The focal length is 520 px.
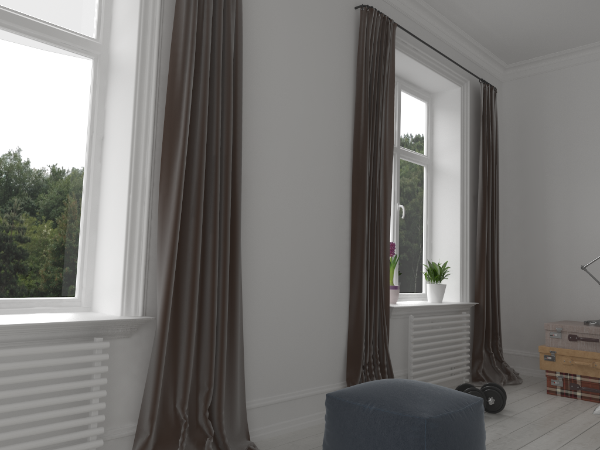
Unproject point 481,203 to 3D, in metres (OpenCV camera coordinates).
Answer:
(1.63, -0.19, 4.64)

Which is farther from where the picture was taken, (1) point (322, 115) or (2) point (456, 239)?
(2) point (456, 239)

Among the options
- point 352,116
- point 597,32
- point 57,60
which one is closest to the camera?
point 57,60

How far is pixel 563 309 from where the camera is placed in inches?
186

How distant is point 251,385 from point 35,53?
1928mm

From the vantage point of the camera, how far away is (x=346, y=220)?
11.1 ft

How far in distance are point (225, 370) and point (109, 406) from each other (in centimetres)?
51

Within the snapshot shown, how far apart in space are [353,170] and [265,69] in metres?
0.90

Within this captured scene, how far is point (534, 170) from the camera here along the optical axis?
5.01 meters

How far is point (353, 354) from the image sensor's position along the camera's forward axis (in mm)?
3296

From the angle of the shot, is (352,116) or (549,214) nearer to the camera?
(352,116)

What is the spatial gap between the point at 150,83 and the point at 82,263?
0.91 m

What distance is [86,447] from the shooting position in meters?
2.00

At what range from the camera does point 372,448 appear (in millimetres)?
2031

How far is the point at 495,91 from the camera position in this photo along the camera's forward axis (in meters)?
4.93

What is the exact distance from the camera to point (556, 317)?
4.75 metres

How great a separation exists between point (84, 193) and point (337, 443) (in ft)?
5.33

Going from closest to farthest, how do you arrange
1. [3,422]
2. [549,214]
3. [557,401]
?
[3,422] < [557,401] < [549,214]

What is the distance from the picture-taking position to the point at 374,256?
3.46m

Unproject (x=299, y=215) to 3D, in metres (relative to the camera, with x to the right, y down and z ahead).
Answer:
(0.00, -0.05, 3.07)

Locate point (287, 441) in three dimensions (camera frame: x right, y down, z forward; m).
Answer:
(-0.07, 1.15, 2.75)

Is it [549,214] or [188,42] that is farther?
[549,214]

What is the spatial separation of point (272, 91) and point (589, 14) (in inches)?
115
